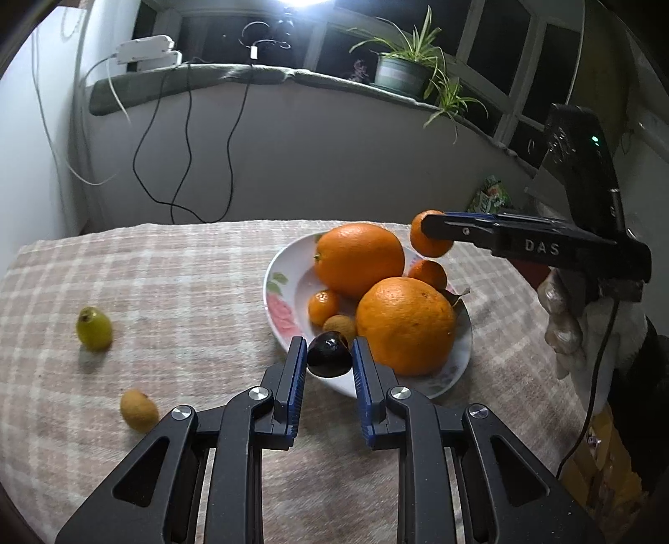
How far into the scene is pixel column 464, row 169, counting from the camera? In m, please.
0.707
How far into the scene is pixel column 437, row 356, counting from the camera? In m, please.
0.151
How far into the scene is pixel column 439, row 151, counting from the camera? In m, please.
0.633
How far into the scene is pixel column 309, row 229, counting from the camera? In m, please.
0.312
